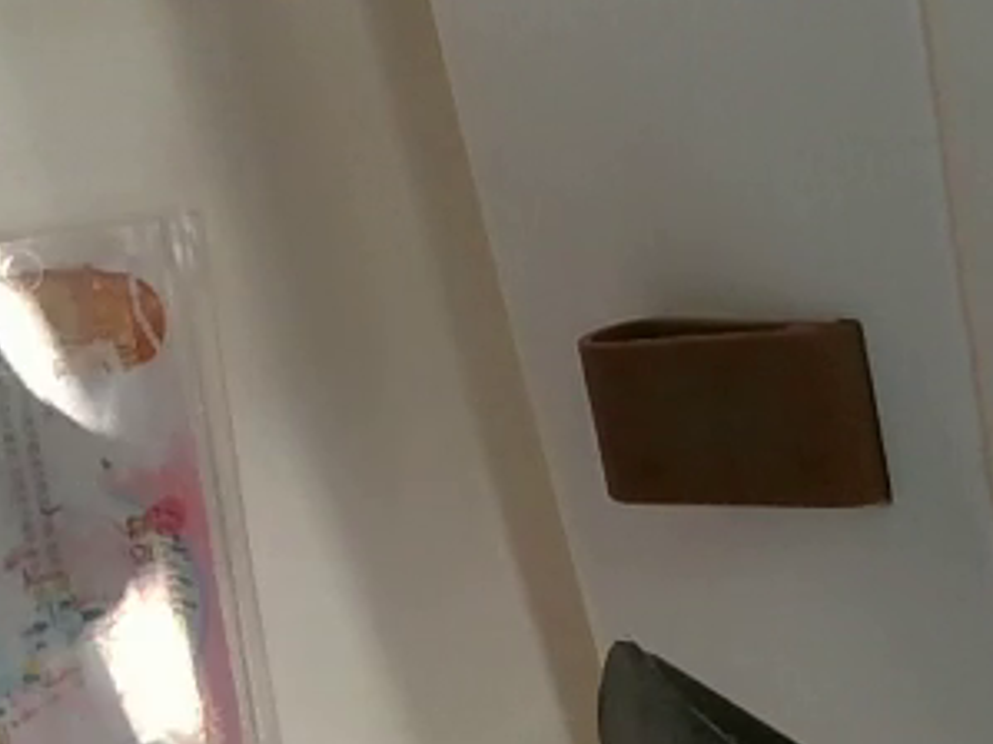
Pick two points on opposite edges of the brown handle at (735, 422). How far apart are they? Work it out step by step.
True size ≈ 2.1 cm
Endpoints: (735, 320), (735, 506)
Apparent size = 506 - 320 = 186 px
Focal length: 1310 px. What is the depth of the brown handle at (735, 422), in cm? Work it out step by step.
Distance = focal length · true size / apparent size = 1310 · 2.1 / 186 = 14.8 cm
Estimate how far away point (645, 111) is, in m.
0.14
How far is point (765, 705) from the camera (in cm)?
16.7
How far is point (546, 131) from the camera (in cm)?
16.0
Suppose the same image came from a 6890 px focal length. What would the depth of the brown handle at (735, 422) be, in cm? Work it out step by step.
Distance = focal length · true size / apparent size = 6890 · 2.1 / 186 = 77.8 cm
